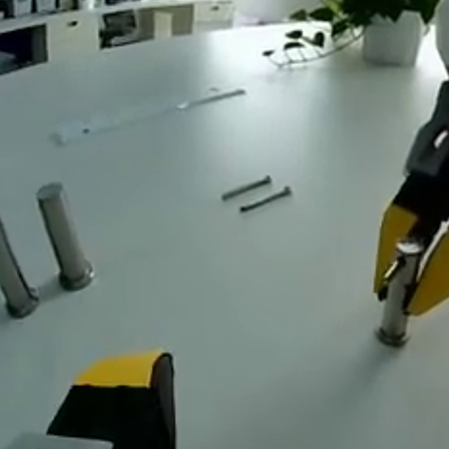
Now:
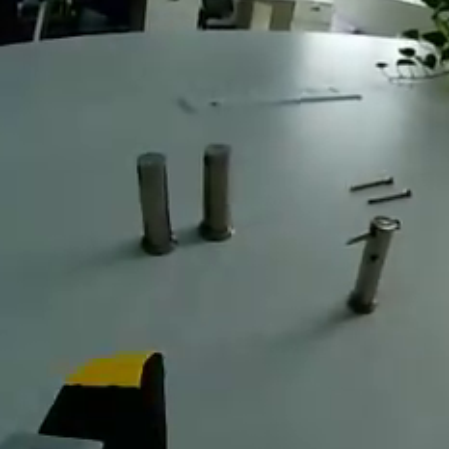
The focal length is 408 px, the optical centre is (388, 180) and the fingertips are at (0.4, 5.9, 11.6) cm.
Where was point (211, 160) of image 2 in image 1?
[45, 204]
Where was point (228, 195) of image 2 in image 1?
[72, 237]
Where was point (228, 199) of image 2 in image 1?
[74, 241]
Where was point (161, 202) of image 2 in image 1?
[8, 260]
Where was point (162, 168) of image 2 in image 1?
out of view
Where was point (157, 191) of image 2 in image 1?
out of view
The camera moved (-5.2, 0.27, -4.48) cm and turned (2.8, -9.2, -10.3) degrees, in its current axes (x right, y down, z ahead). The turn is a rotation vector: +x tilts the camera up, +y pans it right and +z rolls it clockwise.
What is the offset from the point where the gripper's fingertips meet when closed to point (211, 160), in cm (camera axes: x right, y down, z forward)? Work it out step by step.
Match in image 1: (45, 204)
Lens distortion: too large to triangulate
Estimated depth ≈ 24.3 cm
Right of the camera ≈ -11.4 cm
Down from the camera ≈ -1.3 cm
From the fingertips = (right, down, depth) − fingertips = (-11.4, -1.3, 24.3) − (0.4, 5.9, 11.6) = (-11.8, -7.2, 12.7) cm
If I closed now, would that point be between the fingertips? no
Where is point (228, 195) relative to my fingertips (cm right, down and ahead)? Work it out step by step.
Match in image 1: (72, 237)
Lens distortion: too large to triangulate
Estimated depth ≈ 26.3 cm
Right of the camera ≈ -10.9 cm
Down from the camera ≈ 1.0 cm
From the fingertips = (right, down, depth) − fingertips = (-10.9, 1.0, 26.3) − (0.4, 5.9, 11.6) = (-11.3, -4.9, 14.7) cm
If I closed now, would that point be between the fingertips? no
